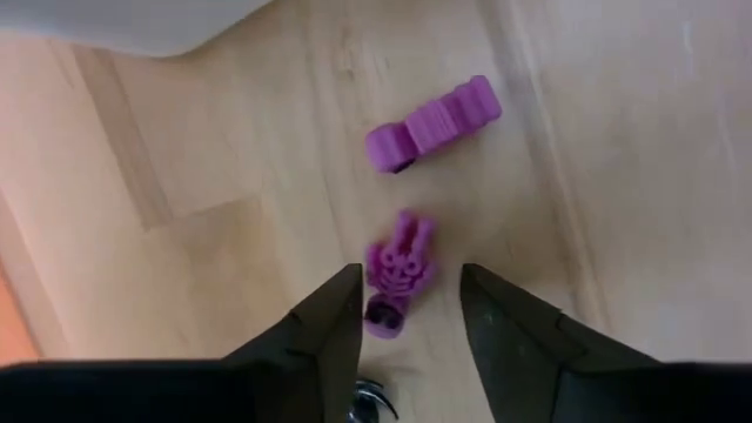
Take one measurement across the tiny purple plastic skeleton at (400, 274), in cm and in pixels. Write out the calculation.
Physical span ≈ 3.4 cm
Edge pixels: (398, 333), (403, 210)
Span in pixels = √((403 − 398)² + (333 − 210)²) = 123 px
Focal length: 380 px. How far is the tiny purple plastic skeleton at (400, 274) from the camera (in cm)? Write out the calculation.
Depth = focal length × physical span ÷ span in pixels = 380 × 3.4 ÷ 123 = 10.5 cm
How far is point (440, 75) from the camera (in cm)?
9.9
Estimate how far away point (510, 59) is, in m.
0.10
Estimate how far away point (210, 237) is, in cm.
11.5
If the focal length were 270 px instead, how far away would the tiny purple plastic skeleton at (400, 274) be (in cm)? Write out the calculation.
Depth = focal length × physical span ÷ span in pixels = 270 × 3.4 ÷ 123 = 7.5 cm
